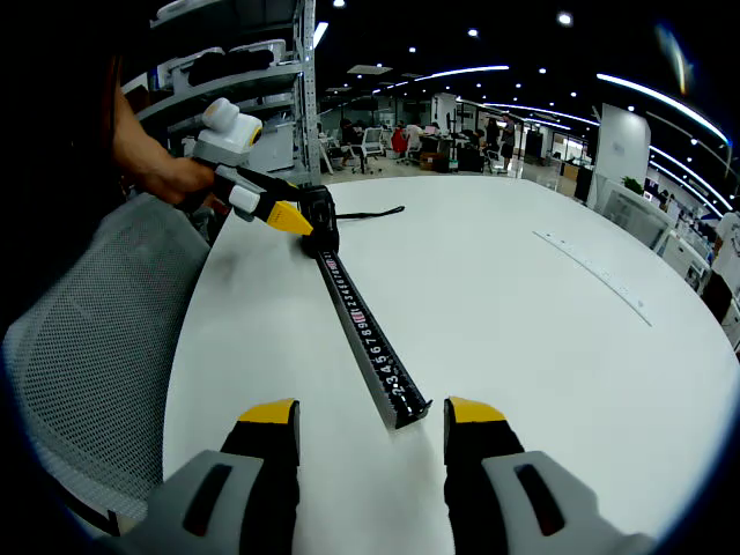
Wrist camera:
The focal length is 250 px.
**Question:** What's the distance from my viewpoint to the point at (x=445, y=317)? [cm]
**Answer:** ~22.9 cm

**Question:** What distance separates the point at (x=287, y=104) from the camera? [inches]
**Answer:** ~65.0 in

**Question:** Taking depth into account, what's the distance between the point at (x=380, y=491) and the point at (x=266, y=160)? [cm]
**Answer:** ~138.1 cm

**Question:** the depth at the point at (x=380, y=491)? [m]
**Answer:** ~0.109 m

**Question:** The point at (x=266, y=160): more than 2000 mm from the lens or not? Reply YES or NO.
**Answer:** NO

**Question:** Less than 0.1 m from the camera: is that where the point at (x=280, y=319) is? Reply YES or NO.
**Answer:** NO

